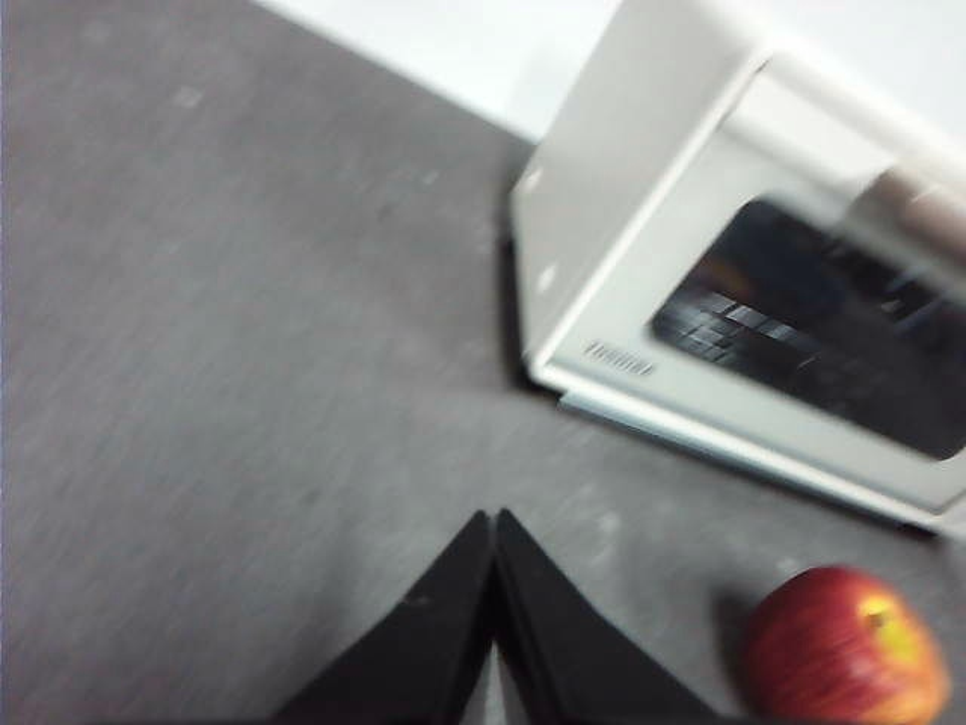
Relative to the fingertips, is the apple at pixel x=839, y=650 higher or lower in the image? lower
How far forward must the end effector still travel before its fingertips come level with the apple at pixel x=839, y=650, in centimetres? 12 centimetres
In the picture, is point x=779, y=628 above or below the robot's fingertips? below
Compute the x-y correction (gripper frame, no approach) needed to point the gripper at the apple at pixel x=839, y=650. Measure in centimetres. right by 14 centimetres, down by 14 centimetres
